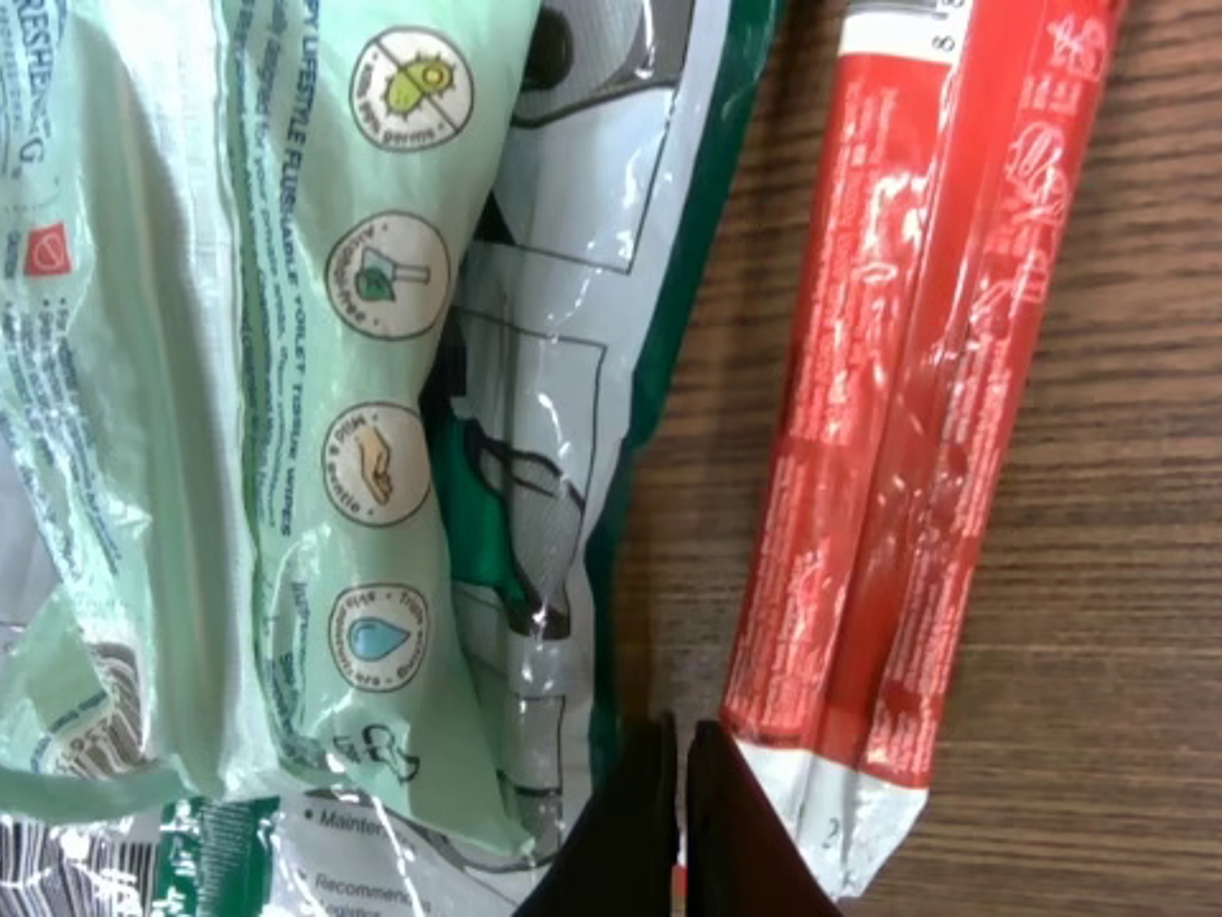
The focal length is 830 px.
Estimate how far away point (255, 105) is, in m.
0.08
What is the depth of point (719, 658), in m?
0.12
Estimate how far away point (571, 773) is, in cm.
11.1
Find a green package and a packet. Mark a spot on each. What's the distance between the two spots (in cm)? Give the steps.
Green package: at (197, 169), depth ≈ 8.1 cm
Packet: at (968, 85), depth ≈ 8.7 cm
Gap across the image ≈ 7.9 cm
Depth gap = 8.7 - 8.1 = 0.6 cm
Distance = sqrt(gap across the image^2 + depth gap^2) = sqrt(7.9^2 + 0.6^2) = 7.9 cm
